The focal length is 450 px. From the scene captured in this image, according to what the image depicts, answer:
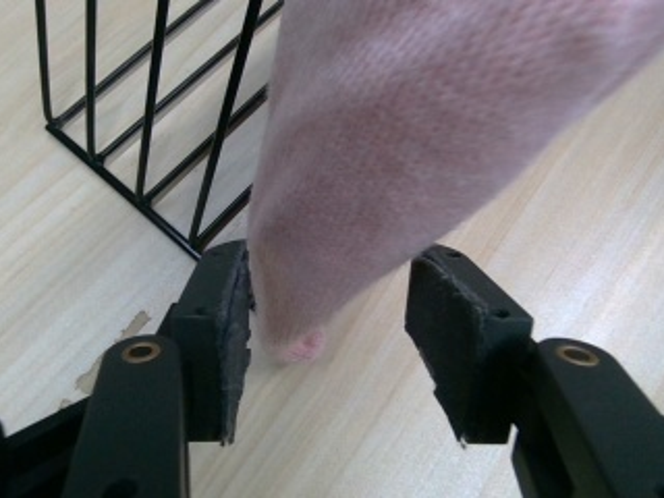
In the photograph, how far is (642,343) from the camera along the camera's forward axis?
0.205 m

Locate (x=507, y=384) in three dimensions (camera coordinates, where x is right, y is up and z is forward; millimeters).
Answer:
(29, -23, 79)

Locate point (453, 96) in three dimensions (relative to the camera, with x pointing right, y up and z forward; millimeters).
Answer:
(17, 21, 64)

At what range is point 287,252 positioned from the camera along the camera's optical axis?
0.333 ft

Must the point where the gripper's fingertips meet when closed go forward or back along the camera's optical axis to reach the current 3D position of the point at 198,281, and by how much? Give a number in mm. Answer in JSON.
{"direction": "back", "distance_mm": 29}

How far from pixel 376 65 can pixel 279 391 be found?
5.73 inches

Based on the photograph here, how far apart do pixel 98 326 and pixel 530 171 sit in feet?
0.694

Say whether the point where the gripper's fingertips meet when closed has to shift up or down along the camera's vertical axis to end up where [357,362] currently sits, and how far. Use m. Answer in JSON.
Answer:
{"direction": "down", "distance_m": 0.040}

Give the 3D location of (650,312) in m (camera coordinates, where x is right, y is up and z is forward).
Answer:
(0.139, -0.028, 0.210)

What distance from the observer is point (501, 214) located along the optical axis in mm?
218

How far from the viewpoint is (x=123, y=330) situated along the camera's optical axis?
0.598 ft

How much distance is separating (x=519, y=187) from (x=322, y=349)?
0.123 m

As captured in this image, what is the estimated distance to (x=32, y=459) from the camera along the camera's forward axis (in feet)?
0.188

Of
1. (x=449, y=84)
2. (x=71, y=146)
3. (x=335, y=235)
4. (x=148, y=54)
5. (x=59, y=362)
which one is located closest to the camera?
(x=449, y=84)

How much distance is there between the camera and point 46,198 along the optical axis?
0.645 ft

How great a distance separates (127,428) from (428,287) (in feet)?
0.212

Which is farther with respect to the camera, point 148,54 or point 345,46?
point 148,54

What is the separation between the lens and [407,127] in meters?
0.069

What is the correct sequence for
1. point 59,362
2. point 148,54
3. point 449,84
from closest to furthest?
point 449,84
point 59,362
point 148,54

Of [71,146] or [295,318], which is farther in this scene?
[71,146]

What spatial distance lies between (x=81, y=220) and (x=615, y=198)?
251 mm

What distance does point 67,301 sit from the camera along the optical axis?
183 millimetres

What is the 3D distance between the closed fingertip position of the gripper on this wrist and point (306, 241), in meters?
0.021

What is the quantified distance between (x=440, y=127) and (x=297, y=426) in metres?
0.146

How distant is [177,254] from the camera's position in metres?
0.195

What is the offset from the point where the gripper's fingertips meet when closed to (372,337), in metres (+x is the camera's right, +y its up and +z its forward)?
(0.018, -0.030, 0.079)

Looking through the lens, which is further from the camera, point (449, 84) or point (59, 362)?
point (59, 362)
